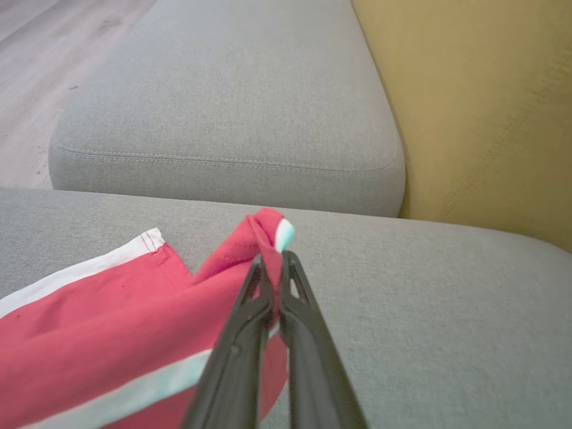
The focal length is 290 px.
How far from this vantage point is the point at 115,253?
0.816ft

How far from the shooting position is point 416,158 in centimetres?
47.5

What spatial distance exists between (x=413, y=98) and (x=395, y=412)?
18.66 inches

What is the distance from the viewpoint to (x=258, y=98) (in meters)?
0.465

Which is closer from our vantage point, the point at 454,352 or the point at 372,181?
the point at 454,352

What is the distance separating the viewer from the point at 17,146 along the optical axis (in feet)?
2.907

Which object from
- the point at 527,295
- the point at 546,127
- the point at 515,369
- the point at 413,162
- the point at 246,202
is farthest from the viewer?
the point at 413,162

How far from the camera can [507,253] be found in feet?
1.041

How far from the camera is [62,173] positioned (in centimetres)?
41.3

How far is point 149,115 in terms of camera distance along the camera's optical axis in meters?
0.428

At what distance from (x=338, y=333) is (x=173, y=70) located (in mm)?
484

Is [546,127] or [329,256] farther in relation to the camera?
[546,127]

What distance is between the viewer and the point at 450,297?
0.846 feet

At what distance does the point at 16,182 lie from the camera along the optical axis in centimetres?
78.6

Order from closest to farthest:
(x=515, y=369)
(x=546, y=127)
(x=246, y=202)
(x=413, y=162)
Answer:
(x=515, y=369) → (x=546, y=127) → (x=246, y=202) → (x=413, y=162)

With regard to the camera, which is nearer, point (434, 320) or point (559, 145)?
point (434, 320)

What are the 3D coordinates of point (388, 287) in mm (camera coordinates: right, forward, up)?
(89, 257, -64)

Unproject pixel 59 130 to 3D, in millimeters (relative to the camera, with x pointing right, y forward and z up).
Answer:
(-333, 423, 125)

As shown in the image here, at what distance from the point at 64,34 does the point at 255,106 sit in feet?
5.231

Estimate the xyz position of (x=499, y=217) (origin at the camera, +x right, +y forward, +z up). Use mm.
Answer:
(287, 405, -4)

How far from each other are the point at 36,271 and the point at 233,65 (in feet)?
1.410

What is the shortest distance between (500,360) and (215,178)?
0.369 meters

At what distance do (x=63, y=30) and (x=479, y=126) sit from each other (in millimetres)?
1917
